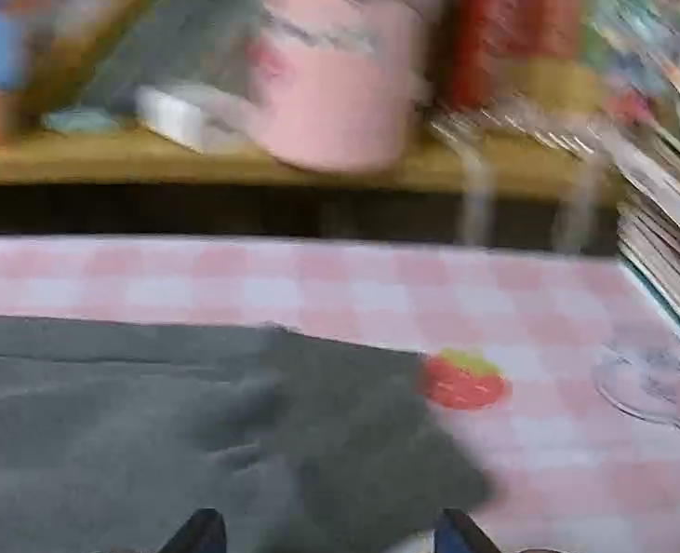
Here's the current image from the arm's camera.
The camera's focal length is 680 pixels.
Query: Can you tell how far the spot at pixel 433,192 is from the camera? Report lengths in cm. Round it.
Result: 41 cm.
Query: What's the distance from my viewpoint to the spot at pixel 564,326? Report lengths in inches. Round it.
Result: 13 in.
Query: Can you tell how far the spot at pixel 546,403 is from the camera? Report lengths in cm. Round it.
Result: 27 cm.
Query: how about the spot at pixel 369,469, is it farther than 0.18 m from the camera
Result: Yes.
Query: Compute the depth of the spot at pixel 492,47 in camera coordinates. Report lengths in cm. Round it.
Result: 43 cm.
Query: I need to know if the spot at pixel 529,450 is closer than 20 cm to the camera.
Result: No.
